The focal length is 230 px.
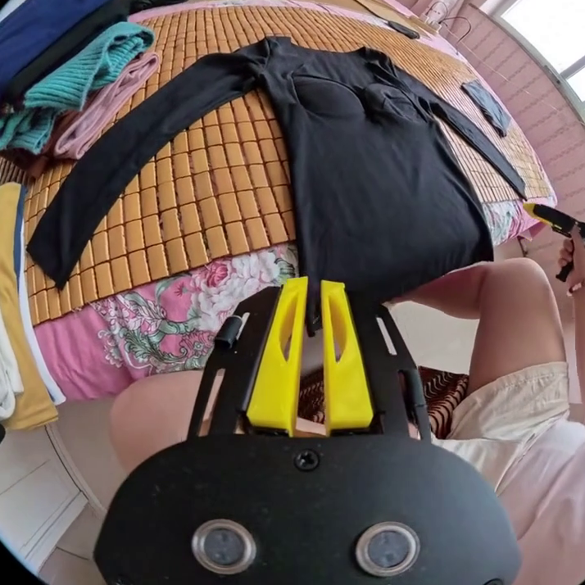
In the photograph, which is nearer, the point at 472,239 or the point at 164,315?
the point at 164,315

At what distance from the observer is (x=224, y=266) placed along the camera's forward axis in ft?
0.769

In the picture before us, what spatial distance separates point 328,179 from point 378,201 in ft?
0.247

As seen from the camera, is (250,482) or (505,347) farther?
(505,347)

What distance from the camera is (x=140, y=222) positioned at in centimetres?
21.9

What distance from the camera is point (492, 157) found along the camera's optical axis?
38.7cm

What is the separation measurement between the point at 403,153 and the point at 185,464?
16.62 inches

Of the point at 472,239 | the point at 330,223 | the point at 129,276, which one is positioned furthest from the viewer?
the point at 472,239

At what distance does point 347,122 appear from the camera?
0.285 metres

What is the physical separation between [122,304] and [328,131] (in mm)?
337

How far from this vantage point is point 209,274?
0.230m

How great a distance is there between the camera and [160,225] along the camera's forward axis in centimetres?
22.4

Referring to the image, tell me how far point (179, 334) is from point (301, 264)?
14.9cm

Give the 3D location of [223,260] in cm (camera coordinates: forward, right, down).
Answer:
(23.5, -7.2, -3.2)

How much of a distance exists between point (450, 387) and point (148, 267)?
1.561 ft

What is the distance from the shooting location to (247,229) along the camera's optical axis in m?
0.240

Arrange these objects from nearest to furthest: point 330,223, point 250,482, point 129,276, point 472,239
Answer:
point 250,482, point 129,276, point 330,223, point 472,239

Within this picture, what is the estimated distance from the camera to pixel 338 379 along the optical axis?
7.3 cm

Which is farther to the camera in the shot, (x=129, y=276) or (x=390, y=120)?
(x=390, y=120)

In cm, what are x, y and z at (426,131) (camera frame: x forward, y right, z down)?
(32.2, 24.7, -30.3)

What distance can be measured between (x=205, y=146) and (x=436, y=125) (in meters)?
0.431

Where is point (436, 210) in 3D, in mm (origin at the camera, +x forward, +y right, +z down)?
(304, 224, -128)

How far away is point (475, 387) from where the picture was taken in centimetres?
28.9
